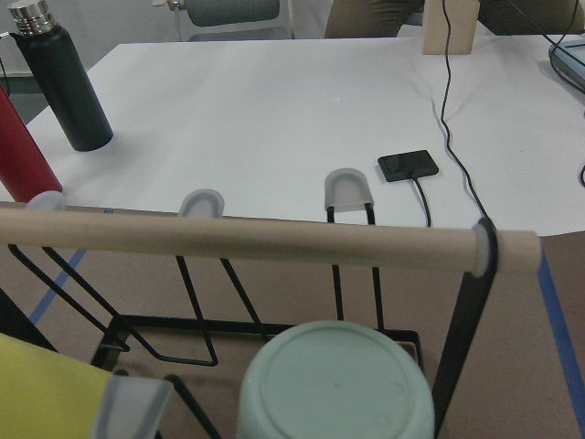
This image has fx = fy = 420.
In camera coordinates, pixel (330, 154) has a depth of 64.5 centimetres.
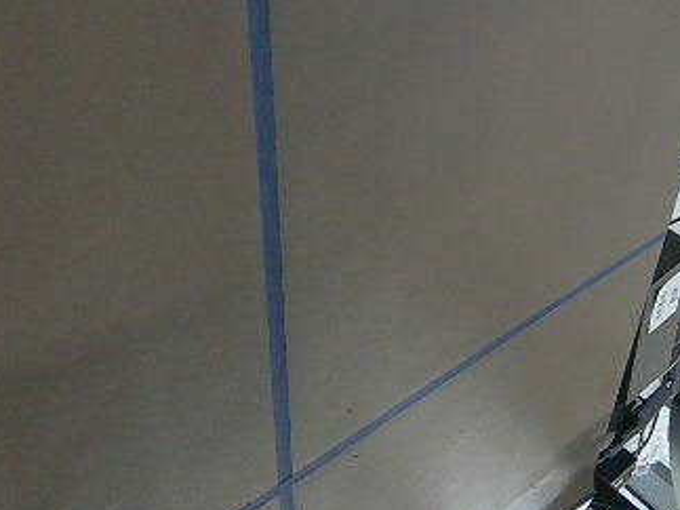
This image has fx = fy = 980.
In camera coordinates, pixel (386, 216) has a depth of 54.2 centimetres.
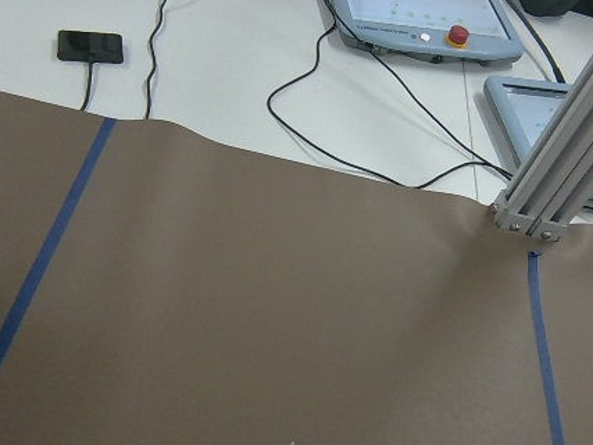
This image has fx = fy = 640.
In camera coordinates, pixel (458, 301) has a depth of 53.3 centimetres.
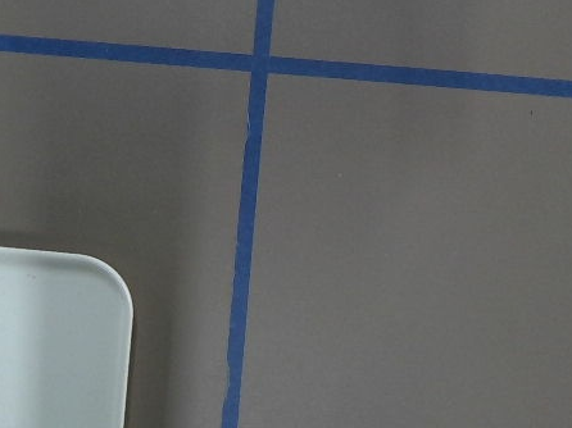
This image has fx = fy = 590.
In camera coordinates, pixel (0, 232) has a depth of 37.0 centimetres.
